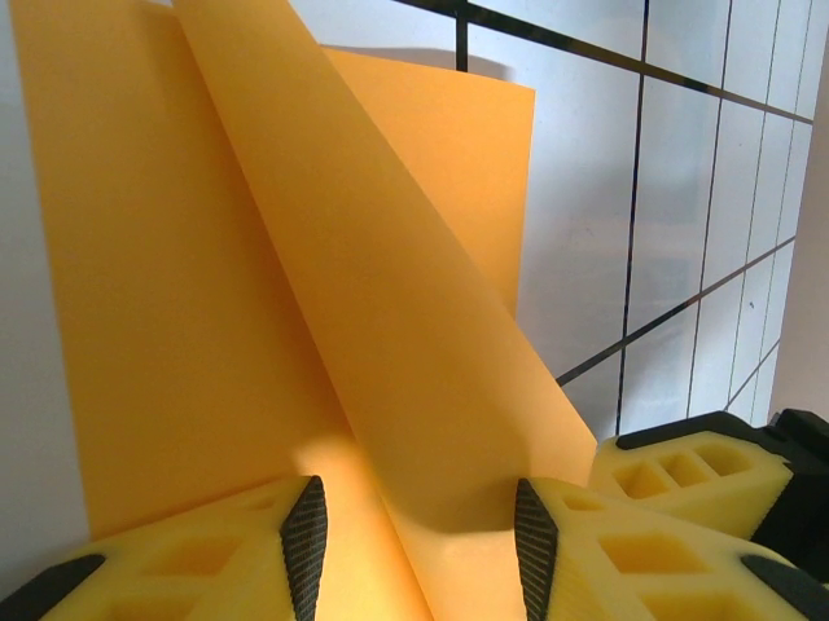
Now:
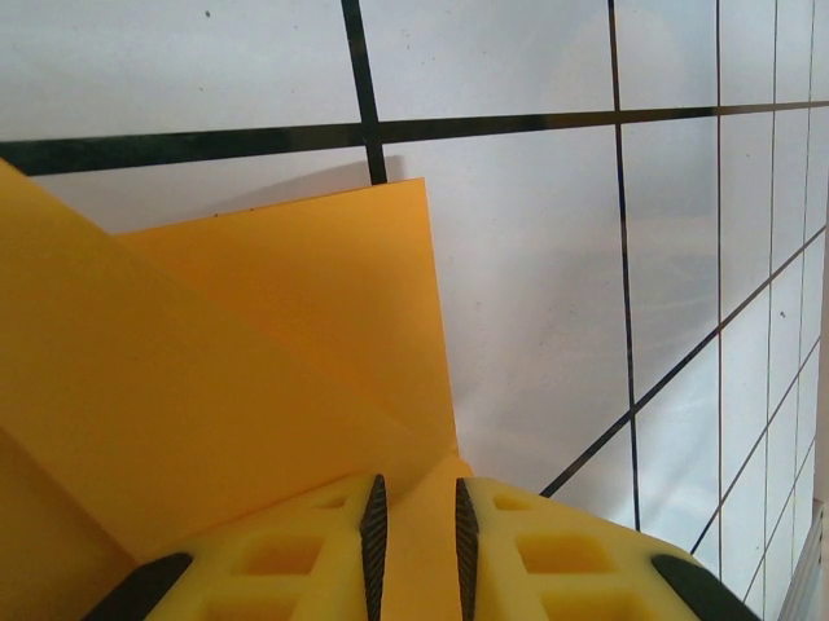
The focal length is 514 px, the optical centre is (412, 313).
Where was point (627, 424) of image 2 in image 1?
[618, 353]
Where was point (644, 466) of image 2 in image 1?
[627, 399]
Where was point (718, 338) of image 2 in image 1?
[697, 305]
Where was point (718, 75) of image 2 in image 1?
[725, 56]
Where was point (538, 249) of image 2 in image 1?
[568, 162]
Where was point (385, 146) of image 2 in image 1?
[469, 26]
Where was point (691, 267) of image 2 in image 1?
[683, 229]
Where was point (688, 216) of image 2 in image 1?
[686, 182]
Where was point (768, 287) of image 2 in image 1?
[743, 275]
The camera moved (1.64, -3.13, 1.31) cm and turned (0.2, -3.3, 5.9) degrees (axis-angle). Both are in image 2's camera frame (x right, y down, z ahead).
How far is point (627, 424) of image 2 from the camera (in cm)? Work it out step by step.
Match in image 1: (618, 353)
Lens distortion: small
Corrected for the turn = (618, 353) rotated by (-0.2, 3.3, -5.9) degrees = (656, 332)
Parallax in y = 332 − 424 = -92 px
Pixels from centre = 332 − 313 = 19 px
Depth = (focal length × move down − pixels from centre × move ahead) / parallax = (514 × (-3.13) − 19 × 1.31) / (-92) = (-1608.82 − 24.89) / (-92) = -1633.71 / (-92) = 17.8 cm
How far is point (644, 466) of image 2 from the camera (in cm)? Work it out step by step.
Match in image 1: (627, 399)
Lens distortion: small
Corrected for the turn = (627, 399) rotated by (-0.2, 3.3, -5.9) degrees = (671, 378)
Parallax in y = 378 − 466 = -88 px
Pixels from centre = 378 − 313 = 65 px
Depth = (focal length × move down − pixels from centre × move ahead) / parallax = (514 × (-3.13) − 65 × 1.31) / (-88) = (-1608.82 − 85.15) / (-88) = -1693.97 / (-88) = 19.2 cm
